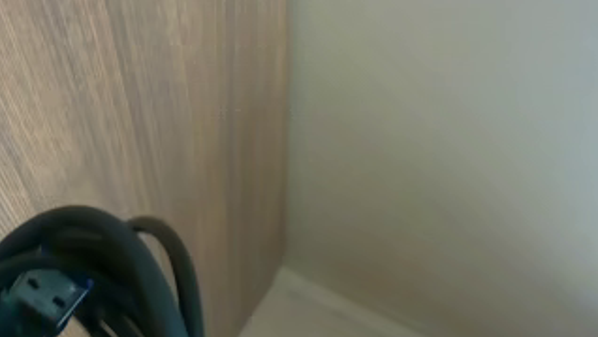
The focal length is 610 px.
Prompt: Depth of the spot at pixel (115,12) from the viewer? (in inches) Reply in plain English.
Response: In this image, the depth of the spot at pixel (115,12) is roughly 14.4 inches.

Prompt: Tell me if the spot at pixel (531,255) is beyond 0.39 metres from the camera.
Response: Yes.

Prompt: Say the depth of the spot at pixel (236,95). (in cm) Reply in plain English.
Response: The spot at pixel (236,95) has a depth from the camera of 57.0 centimetres.

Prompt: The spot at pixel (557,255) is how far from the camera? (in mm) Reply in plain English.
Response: From the lens, the spot at pixel (557,255) is about 696 millimetres away.

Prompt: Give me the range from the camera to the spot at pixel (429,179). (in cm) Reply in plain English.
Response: Seen from the camera, the spot at pixel (429,179) lies at a depth of 69.9 centimetres.

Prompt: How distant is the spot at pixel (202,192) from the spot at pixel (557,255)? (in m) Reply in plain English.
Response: Between the spot at pixel (557,255) and the spot at pixel (202,192), the distance is 0.387 metres.

